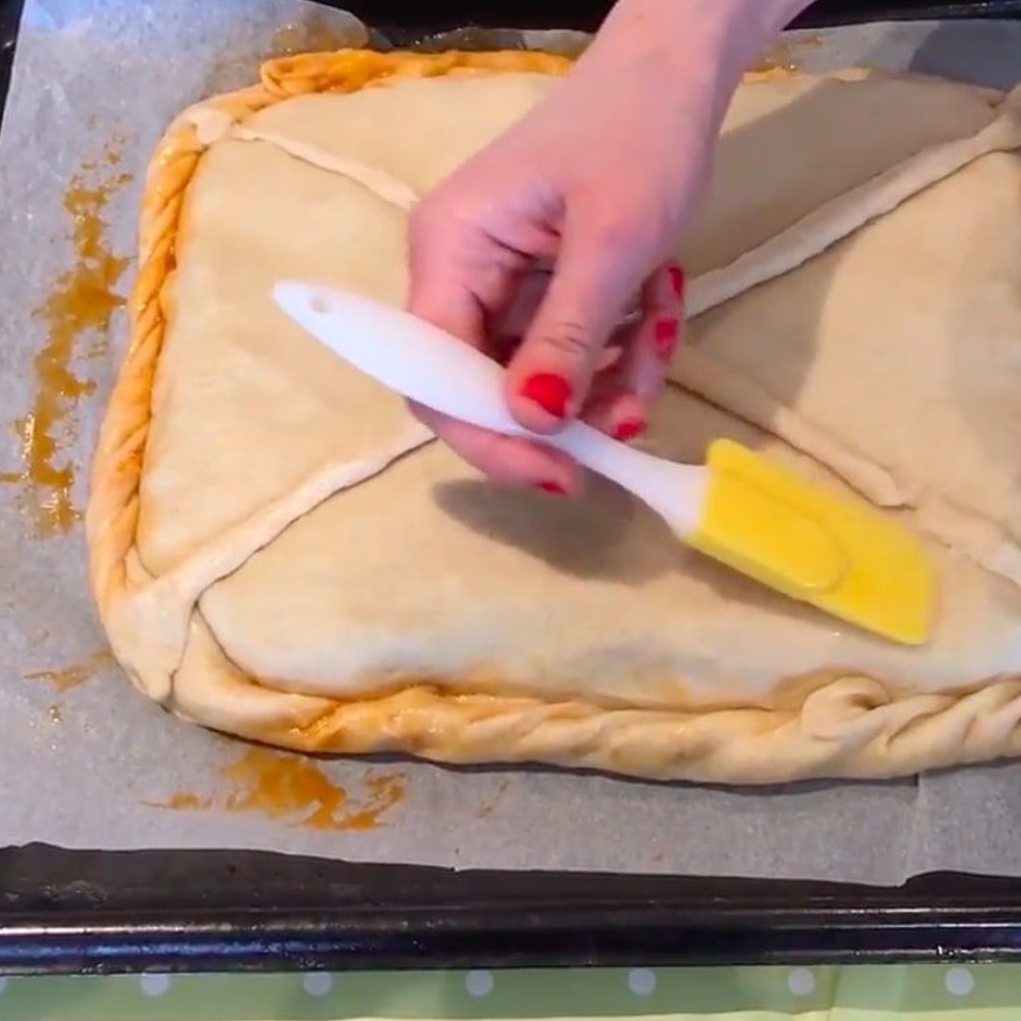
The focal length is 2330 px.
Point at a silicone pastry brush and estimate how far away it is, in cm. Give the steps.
Position in the image: (681, 494)
Opposite edges: (273, 292), (931, 603)
Apparent size = √((931 − 273)² + (603 − 292)²) = 728 px
Actual size ≈ 21.3 cm
Depth = focal length × actual size / apparent size = 2330 × 21.3 / 728 = 68.2 cm
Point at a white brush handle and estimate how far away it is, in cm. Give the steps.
Position in the image: (477, 391)
Opposite edges: (273, 288), (701, 509)
Apparent size = √((701 − 273)² + (509 − 288)²) = 482 px
Actual size ≈ 13.1 cm
Depth = focal length × actual size / apparent size = 2330 × 13.1 / 482 = 63.3 cm
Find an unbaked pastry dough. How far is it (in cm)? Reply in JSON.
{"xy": [594, 591], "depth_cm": 71.5}
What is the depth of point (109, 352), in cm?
79.5
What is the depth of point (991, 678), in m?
0.713
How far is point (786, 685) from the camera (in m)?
0.712
